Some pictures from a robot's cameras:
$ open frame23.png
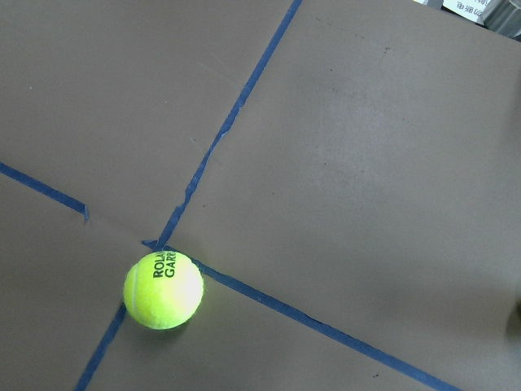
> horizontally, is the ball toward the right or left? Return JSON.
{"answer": "left"}
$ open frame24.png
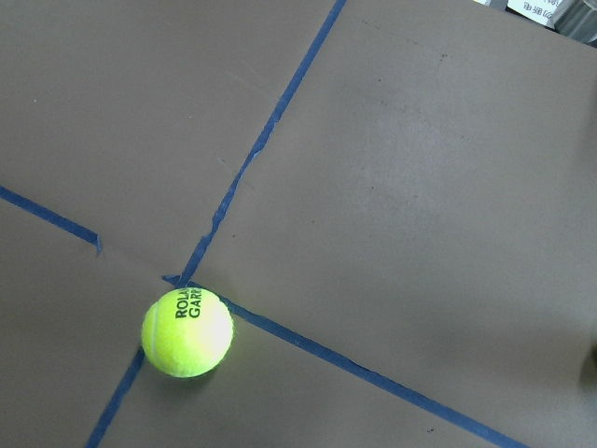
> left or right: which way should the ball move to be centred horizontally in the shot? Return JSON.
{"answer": "right"}
